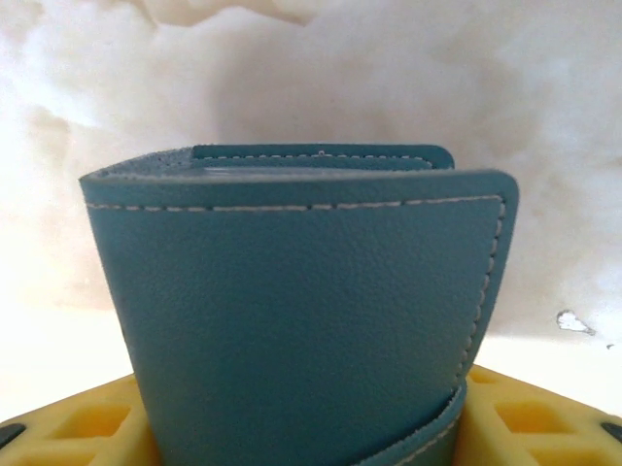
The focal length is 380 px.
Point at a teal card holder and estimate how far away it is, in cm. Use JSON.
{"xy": [301, 311], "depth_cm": 5.3}
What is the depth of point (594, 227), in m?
0.097
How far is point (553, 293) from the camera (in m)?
0.103
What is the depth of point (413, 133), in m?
0.092
